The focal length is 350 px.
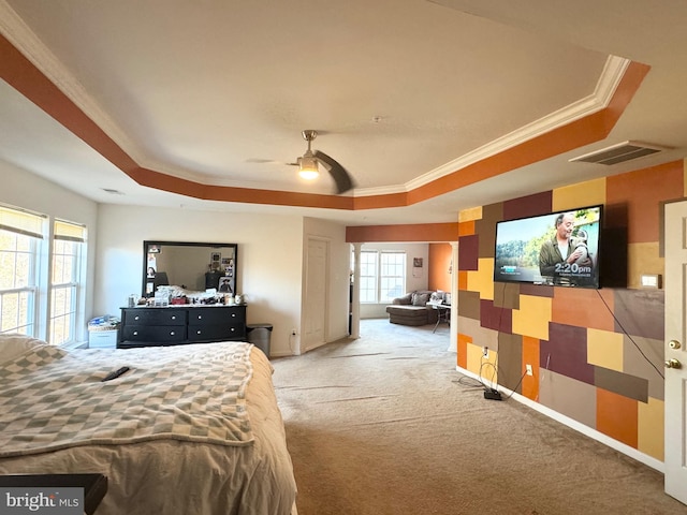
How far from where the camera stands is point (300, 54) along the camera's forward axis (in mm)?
1808

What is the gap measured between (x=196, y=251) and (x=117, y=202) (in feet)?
4.09

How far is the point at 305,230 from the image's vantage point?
18.8ft

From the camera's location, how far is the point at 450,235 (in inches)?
242

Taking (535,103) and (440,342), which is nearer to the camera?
(535,103)

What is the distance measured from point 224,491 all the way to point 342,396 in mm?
2627

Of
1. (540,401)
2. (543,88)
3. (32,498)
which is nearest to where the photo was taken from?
(32,498)

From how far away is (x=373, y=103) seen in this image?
234cm

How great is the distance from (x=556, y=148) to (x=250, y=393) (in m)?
2.64

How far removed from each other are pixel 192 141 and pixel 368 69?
189 centimetres

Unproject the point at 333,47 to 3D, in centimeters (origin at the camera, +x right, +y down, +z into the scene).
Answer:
(-5, -106, 175)

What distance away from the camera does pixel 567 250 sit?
3094 millimetres

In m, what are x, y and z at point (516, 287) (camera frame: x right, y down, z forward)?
(1.99, 0.34, 3.97)

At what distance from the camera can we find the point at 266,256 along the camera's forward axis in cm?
558

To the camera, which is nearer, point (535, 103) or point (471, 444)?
point (535, 103)

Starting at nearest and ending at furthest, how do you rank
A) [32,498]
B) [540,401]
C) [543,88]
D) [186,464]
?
[32,498], [186,464], [543,88], [540,401]

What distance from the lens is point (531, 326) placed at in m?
3.75

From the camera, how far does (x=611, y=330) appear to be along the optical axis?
116 inches

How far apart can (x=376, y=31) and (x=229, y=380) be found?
2.08m

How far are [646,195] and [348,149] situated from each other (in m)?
2.46

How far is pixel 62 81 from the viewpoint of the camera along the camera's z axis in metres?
2.07

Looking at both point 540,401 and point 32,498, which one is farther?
point 540,401

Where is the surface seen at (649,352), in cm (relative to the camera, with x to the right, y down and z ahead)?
(236, 73, 266)
